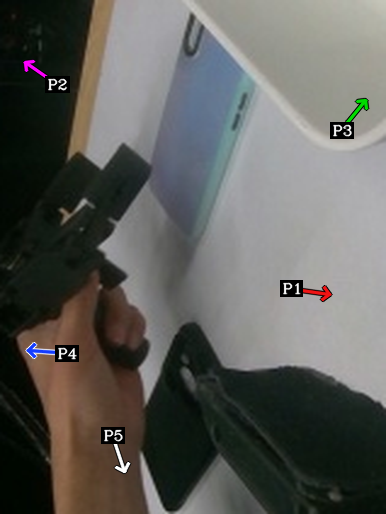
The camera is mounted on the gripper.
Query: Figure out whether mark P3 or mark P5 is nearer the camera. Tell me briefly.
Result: I'd say mark P3.
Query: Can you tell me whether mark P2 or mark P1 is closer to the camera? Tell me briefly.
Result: That's mark P1.
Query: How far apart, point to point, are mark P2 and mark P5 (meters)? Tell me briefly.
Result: The distance is about 1.590 m.
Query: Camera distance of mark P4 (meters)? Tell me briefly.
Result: 0.323 m from the camera.
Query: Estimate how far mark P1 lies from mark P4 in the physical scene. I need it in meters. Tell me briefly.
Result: Somewhere around 0.180 m.
